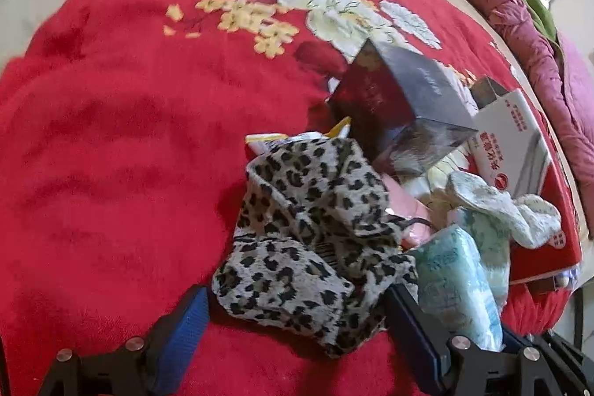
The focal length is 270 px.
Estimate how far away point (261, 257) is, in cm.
11.0
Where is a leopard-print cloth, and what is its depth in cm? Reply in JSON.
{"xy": [311, 264], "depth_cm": 10.8}
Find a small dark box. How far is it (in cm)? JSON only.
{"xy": [406, 111], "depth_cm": 13.5}
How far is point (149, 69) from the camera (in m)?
0.134
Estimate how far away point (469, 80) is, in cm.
31.2
